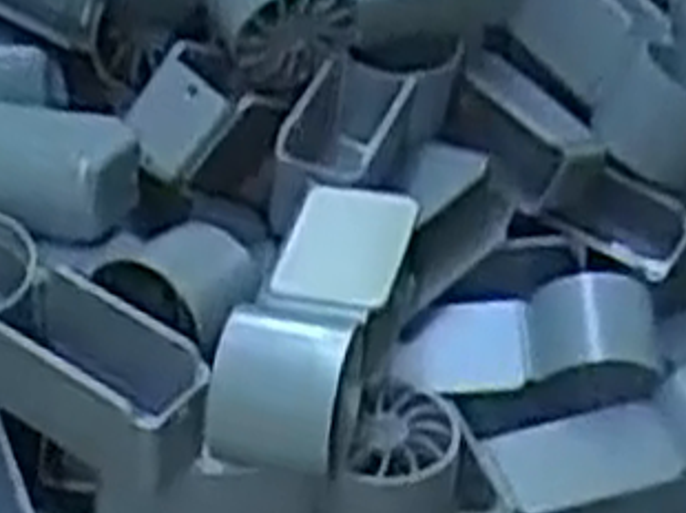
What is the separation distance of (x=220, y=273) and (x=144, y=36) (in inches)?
5.50

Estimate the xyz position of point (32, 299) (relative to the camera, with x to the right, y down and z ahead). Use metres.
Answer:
(-0.078, 0.011, 0.427)

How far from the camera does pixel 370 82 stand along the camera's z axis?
0.517 metres

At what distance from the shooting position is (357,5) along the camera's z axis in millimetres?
504

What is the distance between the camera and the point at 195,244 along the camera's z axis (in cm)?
45.0

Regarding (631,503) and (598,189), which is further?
(598,189)

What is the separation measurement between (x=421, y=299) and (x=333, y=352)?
0.101 meters

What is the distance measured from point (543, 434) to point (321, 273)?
7.7cm

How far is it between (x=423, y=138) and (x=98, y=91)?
4.31 inches

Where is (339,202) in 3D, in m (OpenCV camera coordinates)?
(-0.001, -0.014, 0.462)

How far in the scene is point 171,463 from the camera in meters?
0.407

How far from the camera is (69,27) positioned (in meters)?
0.557

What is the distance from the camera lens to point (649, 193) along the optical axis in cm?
56.0

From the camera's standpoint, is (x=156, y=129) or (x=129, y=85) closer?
(x=156, y=129)

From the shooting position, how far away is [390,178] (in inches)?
20.85

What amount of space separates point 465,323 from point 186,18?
5.16 inches

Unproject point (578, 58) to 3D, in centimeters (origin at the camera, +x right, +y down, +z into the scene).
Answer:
(7.5, -6.3, 55.6)

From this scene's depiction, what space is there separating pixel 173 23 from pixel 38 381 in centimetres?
17.0

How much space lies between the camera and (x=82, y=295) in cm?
42.3

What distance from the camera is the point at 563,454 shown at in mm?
475
